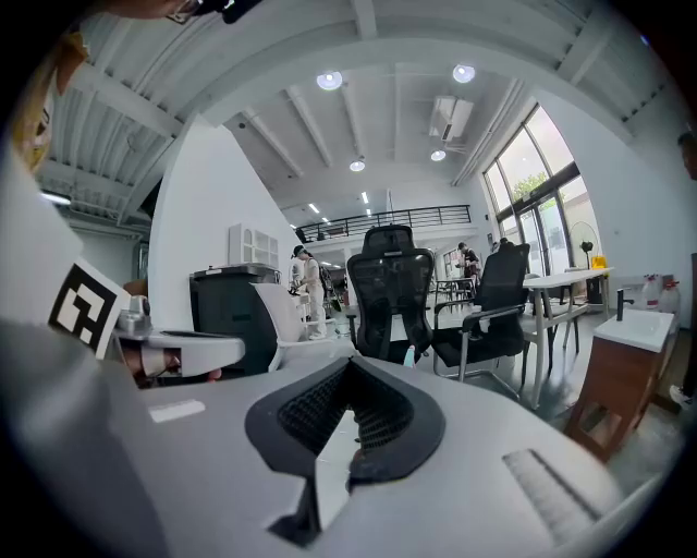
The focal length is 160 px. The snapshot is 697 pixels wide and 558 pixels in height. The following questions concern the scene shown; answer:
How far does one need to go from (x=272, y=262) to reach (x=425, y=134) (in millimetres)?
5918

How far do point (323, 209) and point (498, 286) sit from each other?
22.507 ft

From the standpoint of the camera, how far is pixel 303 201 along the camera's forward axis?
6186 millimetres

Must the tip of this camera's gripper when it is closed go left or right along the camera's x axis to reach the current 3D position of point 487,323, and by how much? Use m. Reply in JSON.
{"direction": "right", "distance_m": 0.890}

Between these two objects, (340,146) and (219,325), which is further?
(340,146)

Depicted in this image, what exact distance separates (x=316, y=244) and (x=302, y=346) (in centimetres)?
609.7

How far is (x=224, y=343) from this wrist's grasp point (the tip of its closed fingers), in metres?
0.111

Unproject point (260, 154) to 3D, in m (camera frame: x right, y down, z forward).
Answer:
(-3.290, -4.477, 4.753)

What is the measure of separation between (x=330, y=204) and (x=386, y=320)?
258.05 inches

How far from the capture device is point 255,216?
2.712 metres

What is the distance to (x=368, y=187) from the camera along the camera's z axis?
5.784m

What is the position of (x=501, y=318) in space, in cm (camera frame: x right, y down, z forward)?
(88.8, 25.1, 74.8)

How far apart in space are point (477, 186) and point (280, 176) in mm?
7420

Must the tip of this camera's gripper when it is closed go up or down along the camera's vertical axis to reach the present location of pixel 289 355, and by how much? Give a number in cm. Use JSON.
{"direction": "down", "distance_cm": 37.1}

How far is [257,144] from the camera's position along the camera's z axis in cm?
435.7

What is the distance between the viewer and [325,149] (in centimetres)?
513.9

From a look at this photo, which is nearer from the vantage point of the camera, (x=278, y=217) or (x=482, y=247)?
(x=278, y=217)

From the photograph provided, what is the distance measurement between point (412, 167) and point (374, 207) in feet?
7.144

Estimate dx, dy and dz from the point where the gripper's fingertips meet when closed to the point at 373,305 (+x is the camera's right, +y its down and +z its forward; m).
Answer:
(0.141, 0.124, 0.862)

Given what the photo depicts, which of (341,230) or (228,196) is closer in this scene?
(228,196)

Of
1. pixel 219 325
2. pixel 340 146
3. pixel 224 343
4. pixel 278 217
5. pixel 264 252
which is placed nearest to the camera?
pixel 224 343

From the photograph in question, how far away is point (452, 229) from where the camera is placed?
5003 millimetres

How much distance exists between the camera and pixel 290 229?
4.014 metres

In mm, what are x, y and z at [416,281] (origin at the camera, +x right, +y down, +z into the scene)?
(386, 32, 921)

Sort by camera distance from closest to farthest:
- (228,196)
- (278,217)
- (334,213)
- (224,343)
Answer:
(224,343), (228,196), (278,217), (334,213)

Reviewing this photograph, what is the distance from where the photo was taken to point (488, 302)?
87.9 centimetres

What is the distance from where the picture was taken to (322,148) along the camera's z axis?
199.37 inches
